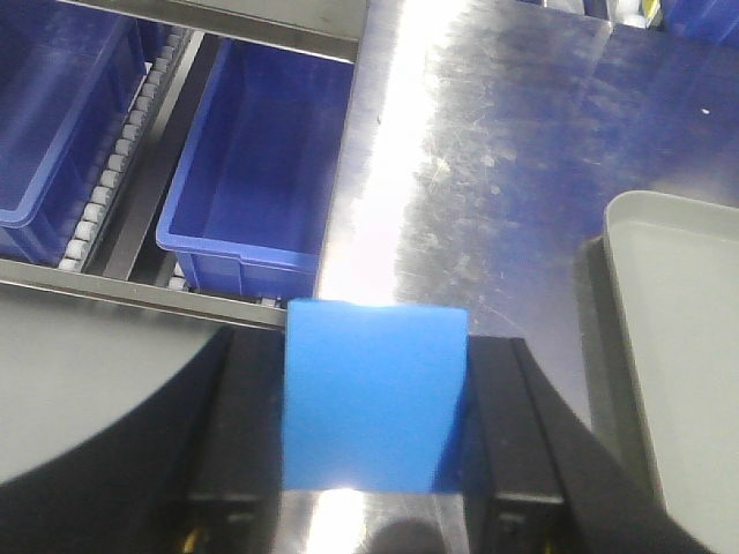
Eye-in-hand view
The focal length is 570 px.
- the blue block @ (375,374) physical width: 0.032 meters
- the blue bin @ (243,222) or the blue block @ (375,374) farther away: the blue bin
